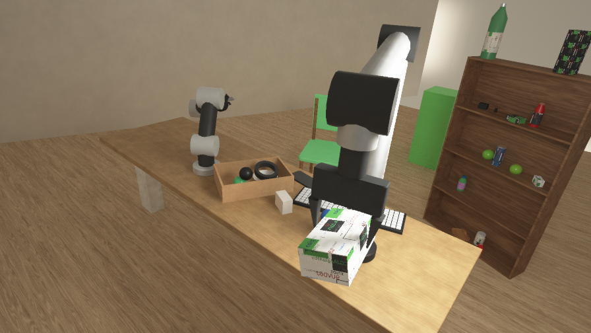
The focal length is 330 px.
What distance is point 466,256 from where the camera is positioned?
1.119m

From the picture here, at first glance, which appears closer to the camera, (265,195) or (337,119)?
(337,119)

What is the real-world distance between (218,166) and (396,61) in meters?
0.975

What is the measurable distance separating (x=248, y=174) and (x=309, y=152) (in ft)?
4.327

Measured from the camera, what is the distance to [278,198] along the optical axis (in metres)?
1.293

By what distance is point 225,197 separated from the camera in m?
1.315

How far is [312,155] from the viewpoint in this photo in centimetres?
258.0

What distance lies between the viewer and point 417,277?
102.3 cm

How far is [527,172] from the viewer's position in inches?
82.78

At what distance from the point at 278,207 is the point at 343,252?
0.766 metres

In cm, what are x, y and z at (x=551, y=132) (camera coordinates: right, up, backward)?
(142.7, 19.0, -186.6)

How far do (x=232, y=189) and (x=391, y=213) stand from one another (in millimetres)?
625

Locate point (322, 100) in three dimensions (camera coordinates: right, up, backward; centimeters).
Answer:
(22.2, 53.2, -270.6)

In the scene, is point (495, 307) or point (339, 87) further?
point (495, 307)

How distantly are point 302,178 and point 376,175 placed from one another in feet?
1.926

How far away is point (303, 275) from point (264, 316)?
1.369 metres

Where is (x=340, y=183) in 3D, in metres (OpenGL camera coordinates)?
(0.078, -0.030, -0.586)

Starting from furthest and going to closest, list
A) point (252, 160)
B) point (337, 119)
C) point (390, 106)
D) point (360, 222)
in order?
1. point (252, 160)
2. point (360, 222)
3. point (337, 119)
4. point (390, 106)

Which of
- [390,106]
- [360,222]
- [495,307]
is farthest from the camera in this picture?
[495,307]

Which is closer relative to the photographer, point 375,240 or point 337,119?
point 337,119

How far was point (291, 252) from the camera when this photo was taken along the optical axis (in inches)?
42.87

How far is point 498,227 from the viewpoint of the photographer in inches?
91.96

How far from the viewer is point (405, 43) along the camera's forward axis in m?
0.802
